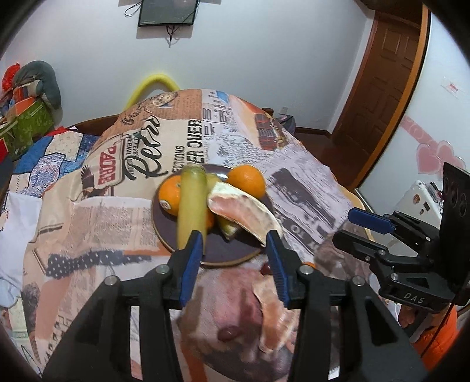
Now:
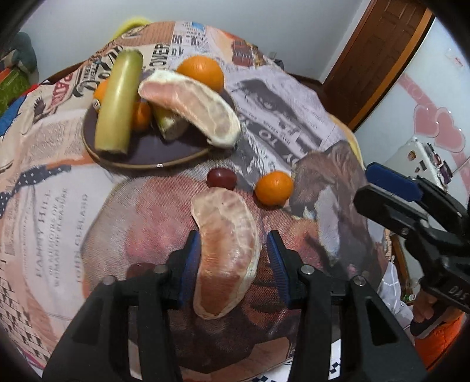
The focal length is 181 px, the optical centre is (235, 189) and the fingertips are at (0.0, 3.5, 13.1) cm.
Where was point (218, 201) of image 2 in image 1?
[271, 285]
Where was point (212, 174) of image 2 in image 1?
[265, 267]
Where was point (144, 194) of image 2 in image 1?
[219, 282]
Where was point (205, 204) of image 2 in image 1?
[263, 288]
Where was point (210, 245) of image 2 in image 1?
[269, 312]
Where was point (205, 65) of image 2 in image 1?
[250, 174]
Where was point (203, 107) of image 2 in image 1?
[257, 220]
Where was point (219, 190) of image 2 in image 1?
[270, 277]
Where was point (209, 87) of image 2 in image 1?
[257, 199]
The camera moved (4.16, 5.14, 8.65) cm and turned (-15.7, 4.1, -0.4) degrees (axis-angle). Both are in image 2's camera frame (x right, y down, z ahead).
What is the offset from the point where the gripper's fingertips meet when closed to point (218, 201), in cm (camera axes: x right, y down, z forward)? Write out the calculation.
Same point in image 1: (271, 285)
Lens distortion: too large to triangulate
Estimated depth ~ 13.8 cm
Right of the camera = (x - centre x) * depth / focal length = (218 - 235) * 13.8 / 181 = -1.3 cm
Down from the camera = (y - centre y) * depth / focal length = (201 - 189) * 13.8 / 181 = 0.9 cm
From the fingertips = (right, down, depth) - fingertips = (-1.3, 0.9, 13.8) - (0.0, 3.5, 13.1) = (-1.3, -2.6, 0.7) cm
Would closing now pinch that exact spot? no
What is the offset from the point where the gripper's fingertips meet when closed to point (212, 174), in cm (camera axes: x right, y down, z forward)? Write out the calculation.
Same point in image 1: (265, 267)
Lens distortion: too large to triangulate
Estimated depth ~ 15.4 cm
Right of the camera = (x - centre x) * depth / focal length = (212 - 235) * 15.4 / 181 = -2.0 cm
Down from the camera = (y - centre y) * depth / focal length = (174 - 189) * 15.4 / 181 = -1.3 cm
From the fingertips = (right, down, depth) - fingertips = (-2.0, -1.3, 15.4) - (0.0, 3.5, 13.1) = (-2.0, -4.8, 2.3) cm
Would closing now pinch that exact spot? no
